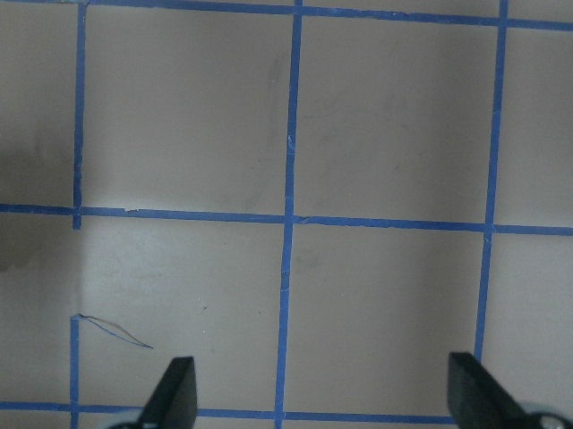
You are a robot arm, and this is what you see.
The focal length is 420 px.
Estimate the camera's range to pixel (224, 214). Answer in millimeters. 487 mm
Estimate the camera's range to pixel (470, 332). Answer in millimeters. 504 mm
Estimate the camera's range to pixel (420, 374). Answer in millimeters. 507 mm
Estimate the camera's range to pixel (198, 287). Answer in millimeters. 493 mm
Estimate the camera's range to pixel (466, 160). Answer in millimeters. 489 mm
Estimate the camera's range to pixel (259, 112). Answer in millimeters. 480 mm
